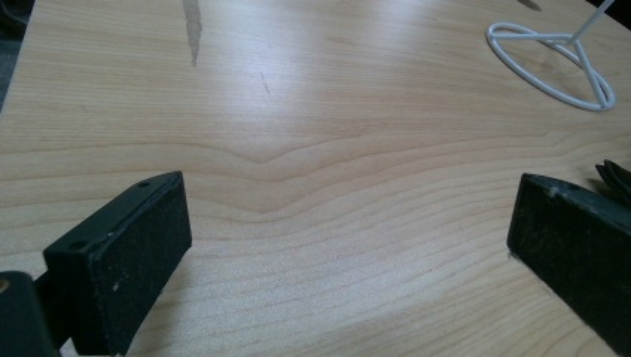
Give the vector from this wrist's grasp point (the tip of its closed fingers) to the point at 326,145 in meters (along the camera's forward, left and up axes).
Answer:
(0.046, 0.005, 0.018)

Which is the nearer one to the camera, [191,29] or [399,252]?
[399,252]

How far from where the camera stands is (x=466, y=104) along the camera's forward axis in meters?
0.223

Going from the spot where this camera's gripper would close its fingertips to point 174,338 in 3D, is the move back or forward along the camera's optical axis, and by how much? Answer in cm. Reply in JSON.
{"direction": "back", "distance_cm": 2.0}

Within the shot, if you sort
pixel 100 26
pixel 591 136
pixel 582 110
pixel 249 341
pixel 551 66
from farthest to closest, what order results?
pixel 551 66, pixel 582 110, pixel 591 136, pixel 100 26, pixel 249 341

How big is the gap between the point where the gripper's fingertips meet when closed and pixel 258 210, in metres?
0.036

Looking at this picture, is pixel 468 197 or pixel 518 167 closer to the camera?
pixel 468 197

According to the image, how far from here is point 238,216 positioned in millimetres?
121

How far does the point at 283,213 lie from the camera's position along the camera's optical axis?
0.128 meters

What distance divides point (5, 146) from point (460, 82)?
10.22 inches

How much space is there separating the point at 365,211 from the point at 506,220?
3.13 inches

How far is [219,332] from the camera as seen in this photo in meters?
0.096

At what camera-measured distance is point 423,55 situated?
0.250m

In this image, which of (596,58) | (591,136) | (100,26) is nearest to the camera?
(100,26)

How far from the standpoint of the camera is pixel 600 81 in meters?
0.337

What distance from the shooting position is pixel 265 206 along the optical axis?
0.418ft

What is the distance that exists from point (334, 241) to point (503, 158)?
0.134 metres

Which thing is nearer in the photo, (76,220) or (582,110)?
(76,220)

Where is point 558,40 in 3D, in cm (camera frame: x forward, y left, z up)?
(34.7, -26.4, 15.0)

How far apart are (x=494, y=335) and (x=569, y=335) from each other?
0.038 metres

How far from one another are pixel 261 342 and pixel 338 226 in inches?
2.05

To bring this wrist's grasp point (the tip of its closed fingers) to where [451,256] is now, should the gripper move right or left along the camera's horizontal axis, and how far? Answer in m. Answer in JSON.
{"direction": "right", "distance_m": 0.049}

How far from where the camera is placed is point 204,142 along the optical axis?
0.450ft

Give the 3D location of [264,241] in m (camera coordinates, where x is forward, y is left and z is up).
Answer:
(0.118, 0.019, -0.023)

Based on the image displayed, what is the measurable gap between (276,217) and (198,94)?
7.4 centimetres

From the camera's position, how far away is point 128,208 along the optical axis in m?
0.065

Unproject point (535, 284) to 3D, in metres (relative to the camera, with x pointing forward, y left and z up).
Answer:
(0.143, -0.098, -0.047)
